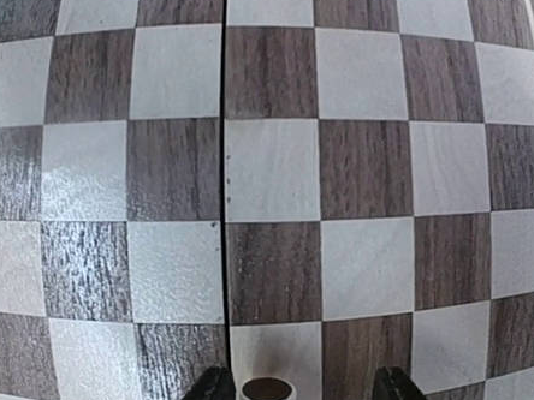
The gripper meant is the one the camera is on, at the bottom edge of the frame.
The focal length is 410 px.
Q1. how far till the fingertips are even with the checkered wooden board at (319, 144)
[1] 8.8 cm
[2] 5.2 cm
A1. [2]

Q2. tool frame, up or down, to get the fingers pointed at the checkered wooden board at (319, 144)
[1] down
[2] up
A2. [2]

